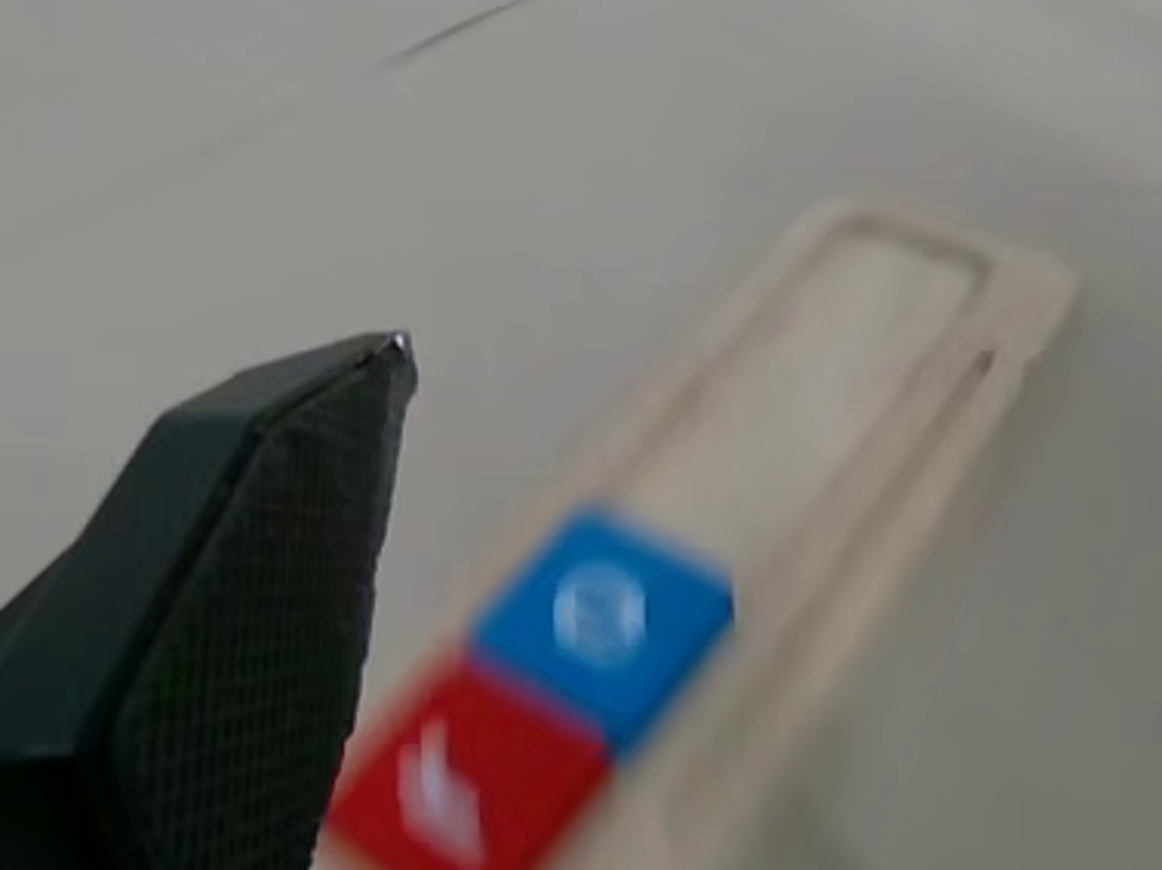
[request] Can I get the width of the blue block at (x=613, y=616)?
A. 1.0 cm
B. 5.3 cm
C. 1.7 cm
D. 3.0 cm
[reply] D
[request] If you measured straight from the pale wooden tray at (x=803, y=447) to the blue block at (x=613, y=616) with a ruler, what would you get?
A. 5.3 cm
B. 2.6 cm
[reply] A
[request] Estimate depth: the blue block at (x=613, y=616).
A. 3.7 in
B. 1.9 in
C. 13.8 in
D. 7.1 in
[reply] D
